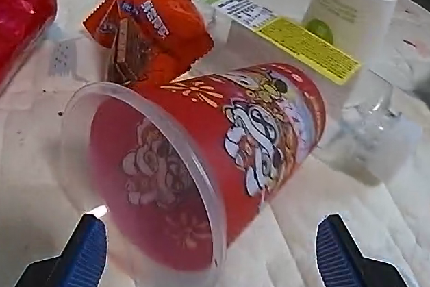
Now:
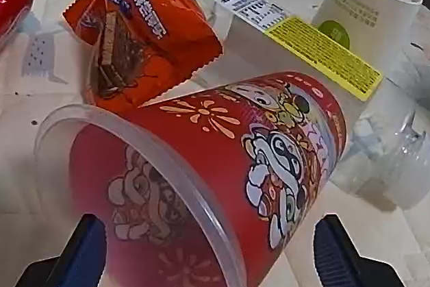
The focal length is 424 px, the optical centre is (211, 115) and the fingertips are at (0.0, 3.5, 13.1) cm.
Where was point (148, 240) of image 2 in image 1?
[156, 206]
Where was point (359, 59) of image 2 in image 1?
[340, 51]
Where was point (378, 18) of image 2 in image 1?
[358, 15]
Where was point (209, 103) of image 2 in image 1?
[199, 83]
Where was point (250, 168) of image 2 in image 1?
[229, 128]
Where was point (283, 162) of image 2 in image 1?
[258, 127]
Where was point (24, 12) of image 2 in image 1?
[49, 22]
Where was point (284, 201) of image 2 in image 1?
[259, 158]
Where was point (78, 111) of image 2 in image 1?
[97, 87]
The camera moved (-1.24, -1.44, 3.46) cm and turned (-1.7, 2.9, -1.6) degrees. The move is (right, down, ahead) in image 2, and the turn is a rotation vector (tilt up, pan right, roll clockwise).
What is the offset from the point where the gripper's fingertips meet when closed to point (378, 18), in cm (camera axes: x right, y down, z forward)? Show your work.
Same point in image 1: (358, 15)
Lens distortion: too large to triangulate
Depth ≈ 21.7 cm
Right of the camera ≈ 9.3 cm
Down from the camera ≈ -5.3 cm
Offset = (right, down, depth) − fingertips = (9.3, -5.3, 21.7) − (0.0, 3.5, 13.1) = (9.3, -8.8, 8.6) cm
If I closed now, would that point be between the fingertips? no
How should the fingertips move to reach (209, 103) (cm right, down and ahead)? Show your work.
Same point in image 1: (199, 83)
Lens distortion: small
Corrected for the turn = (199, 83) rotated by (1.7, -2.9, 1.6) degrees = (178, 70)
Shift in y = 70 − 103 = -33 px
Pixels from centre = 70 − 115 = -45 px
Depth = (focal length × move down − pixels from centre × move ahead) / shift = (424 × (-1.44) − (-45) × 3.46) / (-33) = (-610.56 − (-155.7)) / (-33) = -454.86 / (-33) = 13.8 cm
Right of the camera = (x − centre x) × depth / focal length = (209 − 211) × 13.8 / 424 = -0.1 cm
Down from the camera = (y − centre y) × depth / focal length = (103 − 115) × 13.8 / 424 = -0.4 cm
Offset = (right, down, depth) − fingertips = (-0.1, -0.4, 13.8) − (0.0, 3.5, 13.1) = (-0.1, -3.9, 0.7) cm
If I closed now, would that point be between the fingertips? no
